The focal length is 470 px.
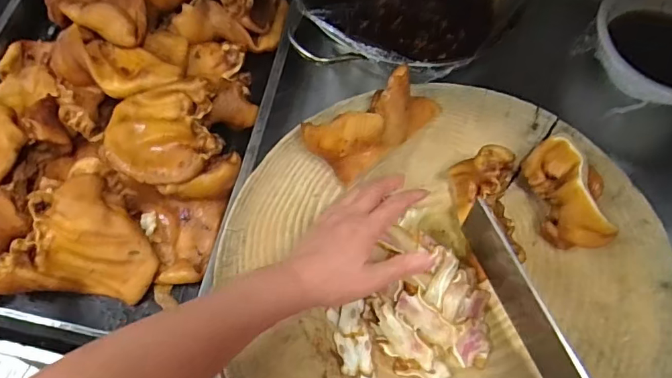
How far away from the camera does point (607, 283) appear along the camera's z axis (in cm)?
47.4

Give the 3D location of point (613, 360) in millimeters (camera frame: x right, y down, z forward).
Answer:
(259, 160, 431)

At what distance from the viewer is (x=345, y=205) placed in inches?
17.38

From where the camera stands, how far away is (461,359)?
43.4 cm

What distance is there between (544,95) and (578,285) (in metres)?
0.344

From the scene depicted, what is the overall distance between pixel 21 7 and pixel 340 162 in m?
0.523

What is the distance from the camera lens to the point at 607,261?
1.571 ft

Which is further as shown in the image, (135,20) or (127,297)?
(135,20)

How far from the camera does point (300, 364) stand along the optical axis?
42.9cm

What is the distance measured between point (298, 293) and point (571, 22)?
1.875 feet

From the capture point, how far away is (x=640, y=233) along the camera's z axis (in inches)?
19.24

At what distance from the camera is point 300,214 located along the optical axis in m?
0.495

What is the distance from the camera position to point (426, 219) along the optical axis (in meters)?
0.500

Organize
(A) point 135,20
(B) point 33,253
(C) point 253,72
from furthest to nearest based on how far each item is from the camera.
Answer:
(C) point 253,72 > (A) point 135,20 > (B) point 33,253

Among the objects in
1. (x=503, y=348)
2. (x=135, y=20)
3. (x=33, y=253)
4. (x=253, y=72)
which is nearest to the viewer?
(x=503, y=348)

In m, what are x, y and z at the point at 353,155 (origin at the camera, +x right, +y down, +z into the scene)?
(0.017, -0.034, 0.479)

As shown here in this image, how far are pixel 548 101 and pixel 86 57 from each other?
62.4 cm

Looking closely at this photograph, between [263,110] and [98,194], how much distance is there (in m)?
0.216

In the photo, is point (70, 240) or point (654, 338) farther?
point (70, 240)

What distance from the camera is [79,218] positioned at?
0.519 m

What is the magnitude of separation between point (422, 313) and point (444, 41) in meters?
0.421

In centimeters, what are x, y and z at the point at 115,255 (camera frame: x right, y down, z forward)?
(-25.0, 7.5, 52.2)
